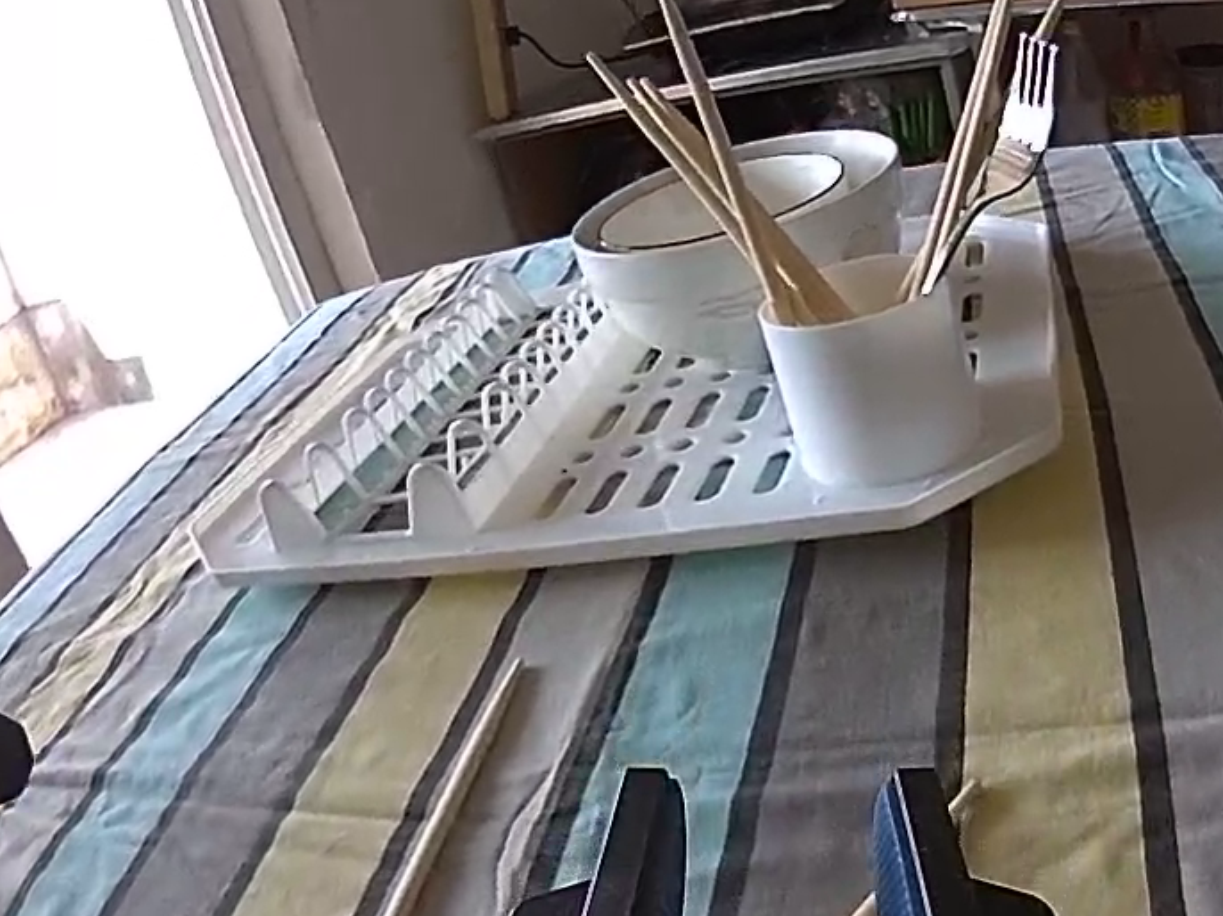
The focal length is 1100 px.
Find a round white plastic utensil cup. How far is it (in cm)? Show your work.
Location: (881, 391)
Opposite edges: (780, 394), (967, 350)
Span in the image = √((967 − 780)² + (394 − 350)²) = 192 px
Actual span ≈ 6.4 cm
Depth = focal length × actual span / span in the image = 1100 × 6.4 / 192 = 36.7 cm
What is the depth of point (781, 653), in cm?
32.7
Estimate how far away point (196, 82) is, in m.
1.238
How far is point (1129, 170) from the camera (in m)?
0.628
